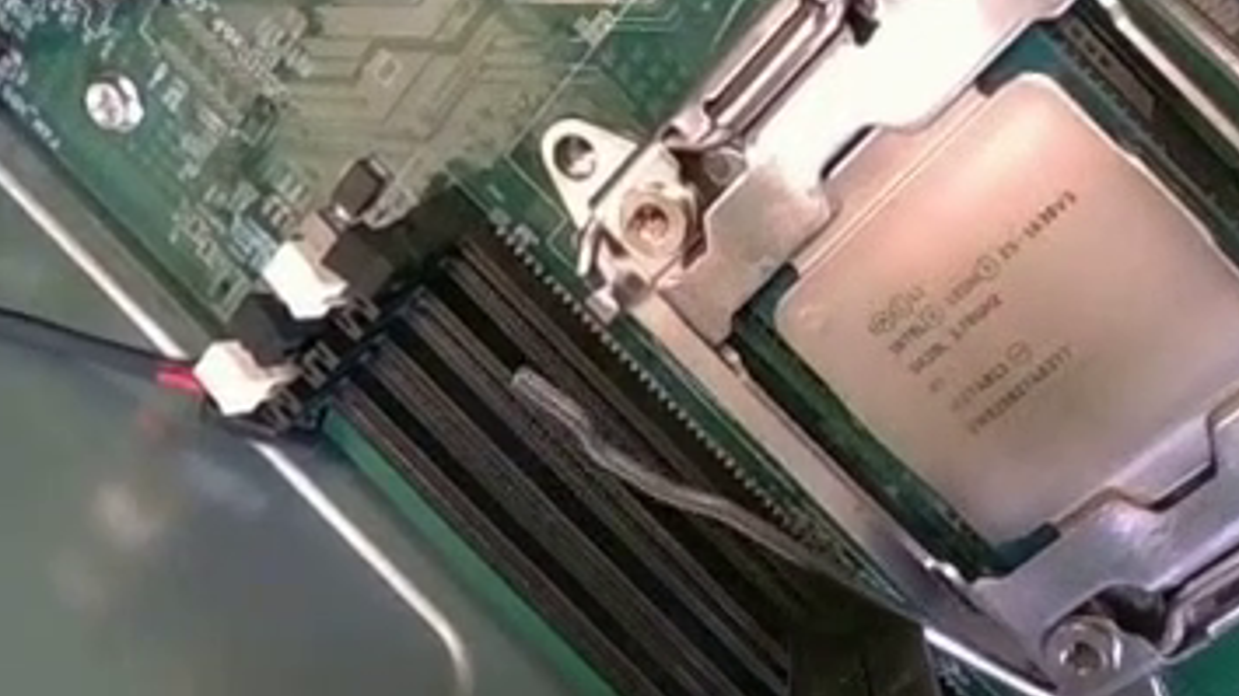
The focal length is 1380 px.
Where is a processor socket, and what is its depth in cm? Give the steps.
Pixel: (1013, 302)
Opposite edges: (860, 151), (1189, 480)
Apparent span = √((1189 - 860)² + (480 - 151)²) = 465 px
Real span ≈ 5.0 cm
Depth = focal length · real span / apparent span = 1380 · 5.0 / 465 = 14.8 cm
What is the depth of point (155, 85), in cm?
18.6
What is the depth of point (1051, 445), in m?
0.15
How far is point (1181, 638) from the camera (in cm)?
15.5
